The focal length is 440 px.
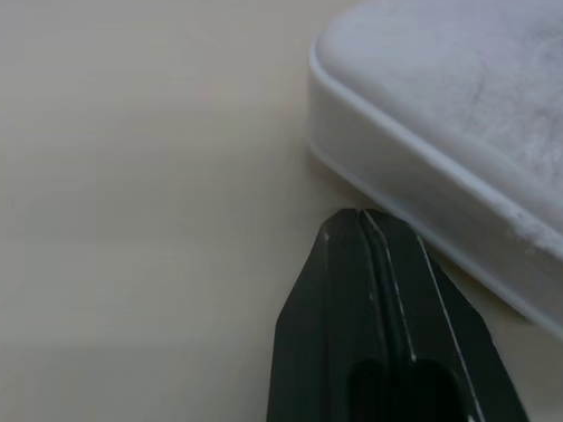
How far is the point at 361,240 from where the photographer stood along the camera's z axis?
0.225 feet

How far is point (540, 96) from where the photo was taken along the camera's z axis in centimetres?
7.4

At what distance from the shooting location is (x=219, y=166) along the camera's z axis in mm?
103

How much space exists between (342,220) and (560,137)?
0.039m

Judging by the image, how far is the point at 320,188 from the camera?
9.7 cm

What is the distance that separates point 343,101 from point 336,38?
0.013m

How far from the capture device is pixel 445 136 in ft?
0.231

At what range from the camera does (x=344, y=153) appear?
0.089 metres

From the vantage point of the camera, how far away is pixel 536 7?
0.285ft

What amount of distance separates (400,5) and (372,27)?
0.010 m

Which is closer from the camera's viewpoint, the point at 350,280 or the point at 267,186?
the point at 350,280

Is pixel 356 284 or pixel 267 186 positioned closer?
pixel 356 284

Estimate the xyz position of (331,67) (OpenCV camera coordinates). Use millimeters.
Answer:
(9, -26, 78)

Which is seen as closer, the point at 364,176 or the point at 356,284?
the point at 356,284

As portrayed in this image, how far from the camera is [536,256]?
0.064 meters

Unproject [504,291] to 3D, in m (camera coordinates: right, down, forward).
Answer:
(0.039, 0.014, 0.075)

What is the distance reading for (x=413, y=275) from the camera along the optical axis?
0.063 m

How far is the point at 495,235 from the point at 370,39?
42mm

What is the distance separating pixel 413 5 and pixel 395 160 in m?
0.035

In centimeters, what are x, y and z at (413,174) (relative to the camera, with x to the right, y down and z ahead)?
(2.3, -0.6, 7.6)
